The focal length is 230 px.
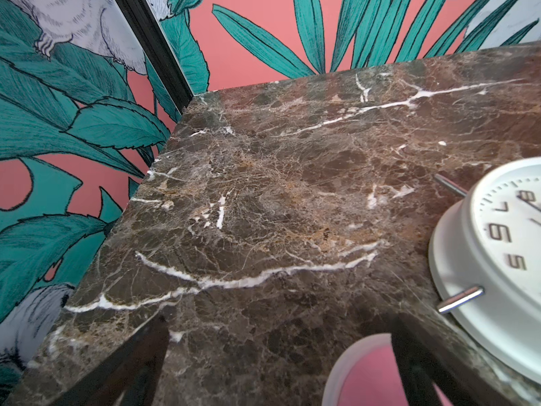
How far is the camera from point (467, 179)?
0.192 meters

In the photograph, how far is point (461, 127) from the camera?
22.6 cm

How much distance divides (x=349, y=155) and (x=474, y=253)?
0.147 meters

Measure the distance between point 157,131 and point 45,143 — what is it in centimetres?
17.9

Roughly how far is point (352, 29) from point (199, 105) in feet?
0.884

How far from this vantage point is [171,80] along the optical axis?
424mm

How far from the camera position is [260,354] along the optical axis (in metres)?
0.159

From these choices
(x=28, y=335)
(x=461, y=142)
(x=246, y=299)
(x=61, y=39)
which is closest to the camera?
(x=246, y=299)

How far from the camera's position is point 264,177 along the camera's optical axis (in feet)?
0.840

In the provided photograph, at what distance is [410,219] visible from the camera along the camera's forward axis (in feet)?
0.606

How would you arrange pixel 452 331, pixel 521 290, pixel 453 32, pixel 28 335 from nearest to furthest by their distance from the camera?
pixel 521 290 < pixel 452 331 < pixel 28 335 < pixel 453 32

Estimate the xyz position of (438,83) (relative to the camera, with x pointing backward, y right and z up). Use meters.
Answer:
(-0.274, 0.211, 0.140)

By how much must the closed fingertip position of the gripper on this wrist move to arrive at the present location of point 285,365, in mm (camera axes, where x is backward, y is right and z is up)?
(-56, 8, -51)

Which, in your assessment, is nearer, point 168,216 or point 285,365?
point 285,365

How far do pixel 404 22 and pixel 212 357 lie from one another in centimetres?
44.8

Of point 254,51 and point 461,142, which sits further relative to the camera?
point 254,51

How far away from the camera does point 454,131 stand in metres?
0.225

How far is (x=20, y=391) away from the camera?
0.188 meters

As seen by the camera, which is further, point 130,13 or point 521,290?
point 130,13

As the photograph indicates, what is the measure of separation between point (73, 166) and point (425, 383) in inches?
14.66

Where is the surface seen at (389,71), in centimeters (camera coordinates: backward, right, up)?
(-31.2, 17.0, 17.4)

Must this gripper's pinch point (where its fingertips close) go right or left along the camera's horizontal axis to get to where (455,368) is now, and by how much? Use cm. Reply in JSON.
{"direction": "right", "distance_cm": 5.1}

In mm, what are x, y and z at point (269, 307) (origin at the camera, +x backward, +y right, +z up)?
(-175, -1, -74)

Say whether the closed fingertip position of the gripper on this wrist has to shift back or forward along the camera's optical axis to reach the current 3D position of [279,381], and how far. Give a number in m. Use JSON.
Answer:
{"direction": "forward", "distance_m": 0.052}

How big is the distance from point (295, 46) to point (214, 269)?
1.141 feet

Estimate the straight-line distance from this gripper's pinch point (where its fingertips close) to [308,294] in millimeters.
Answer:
83

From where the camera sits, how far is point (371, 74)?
32.0 cm
